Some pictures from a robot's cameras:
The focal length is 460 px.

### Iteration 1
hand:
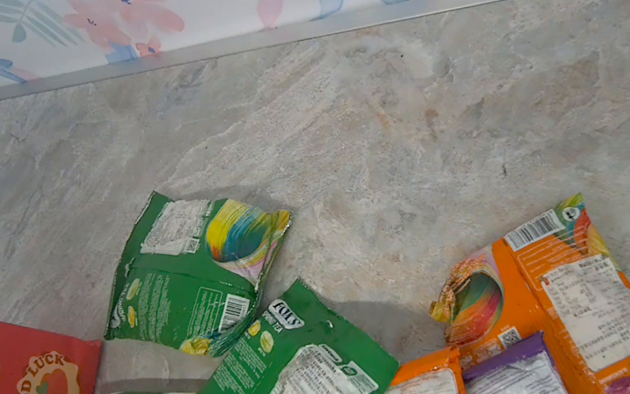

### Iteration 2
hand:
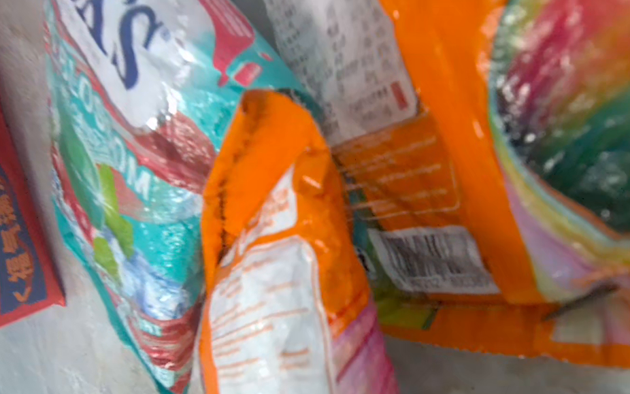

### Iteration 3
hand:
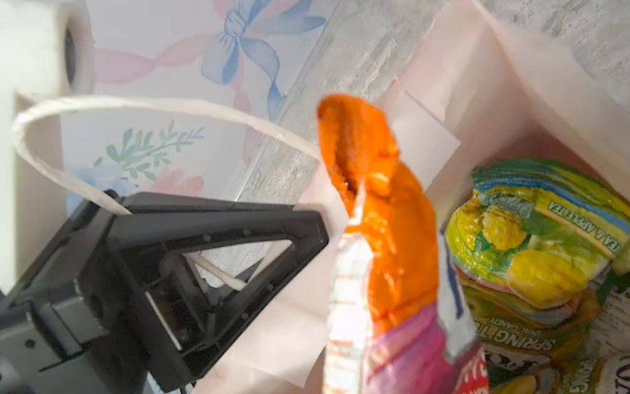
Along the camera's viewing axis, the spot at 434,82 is 189 millimetres out.
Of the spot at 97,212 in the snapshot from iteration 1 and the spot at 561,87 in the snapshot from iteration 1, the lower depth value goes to the spot at 561,87 in the snapshot from iteration 1.
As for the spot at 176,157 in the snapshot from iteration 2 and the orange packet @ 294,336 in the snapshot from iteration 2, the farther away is the spot at 176,157 in the snapshot from iteration 2.
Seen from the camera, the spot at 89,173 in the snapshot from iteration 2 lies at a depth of 152 millimetres.
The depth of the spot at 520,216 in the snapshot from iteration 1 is 329 millimetres.
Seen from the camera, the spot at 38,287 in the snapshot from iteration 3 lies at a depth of 146 millimetres.
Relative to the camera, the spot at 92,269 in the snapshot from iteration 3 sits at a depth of 152 millimetres.
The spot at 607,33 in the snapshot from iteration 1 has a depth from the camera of 360 millimetres.
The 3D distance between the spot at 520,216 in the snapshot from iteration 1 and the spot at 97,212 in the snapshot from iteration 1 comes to 431 millimetres.
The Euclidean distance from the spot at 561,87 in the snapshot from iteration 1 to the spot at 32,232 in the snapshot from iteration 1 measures 564 millimetres.
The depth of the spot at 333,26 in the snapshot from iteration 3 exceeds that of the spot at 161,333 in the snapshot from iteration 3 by 421 millimetres.
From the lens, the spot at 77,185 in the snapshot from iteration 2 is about 168 millimetres away.
